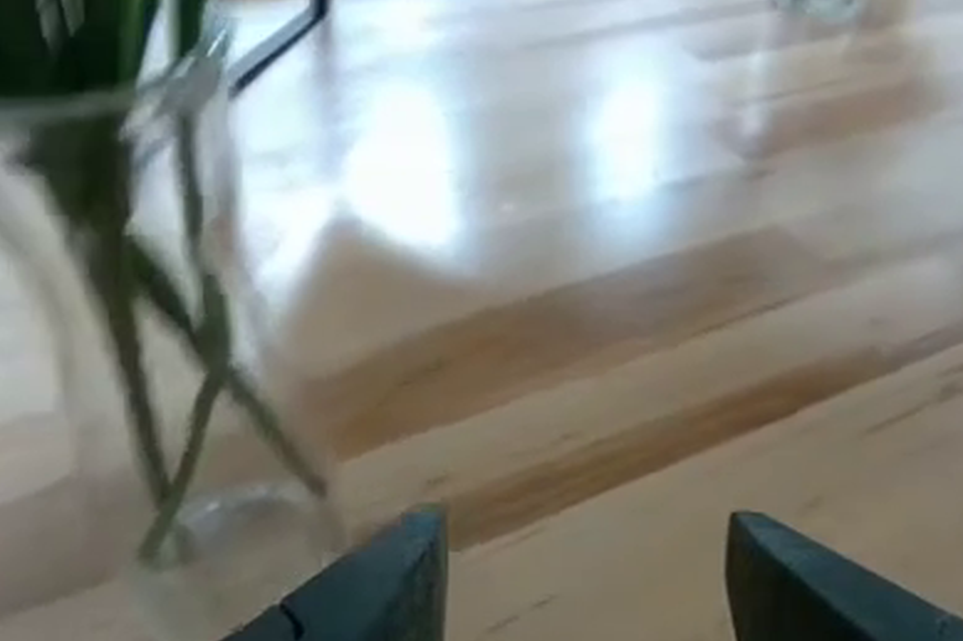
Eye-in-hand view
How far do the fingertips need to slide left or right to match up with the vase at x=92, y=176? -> Left: 73 mm
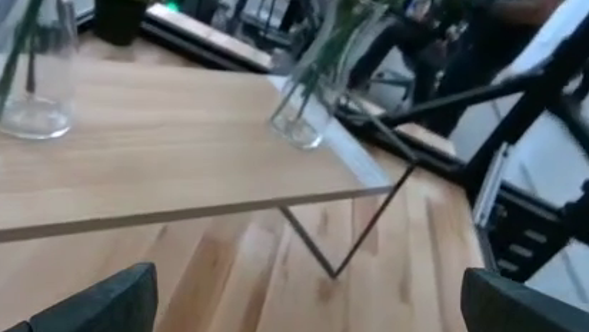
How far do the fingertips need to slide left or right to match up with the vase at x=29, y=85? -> Left: 170 mm
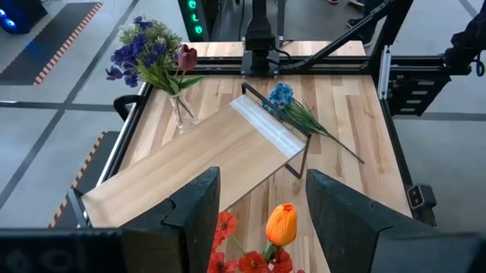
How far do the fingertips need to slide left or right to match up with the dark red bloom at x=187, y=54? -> Left: 112 mm
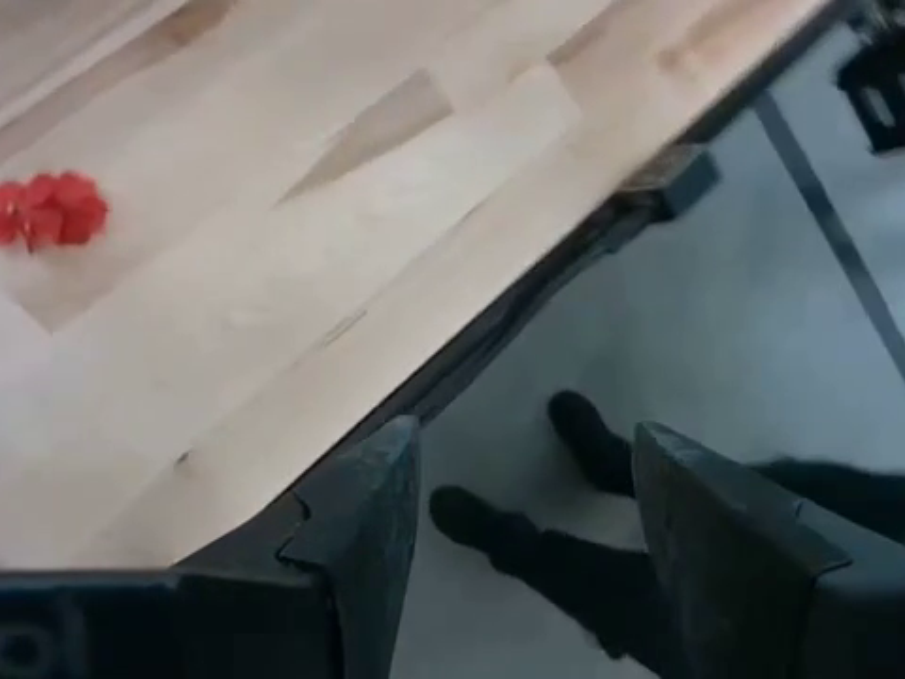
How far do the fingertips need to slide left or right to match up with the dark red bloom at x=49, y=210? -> Left: 222 mm
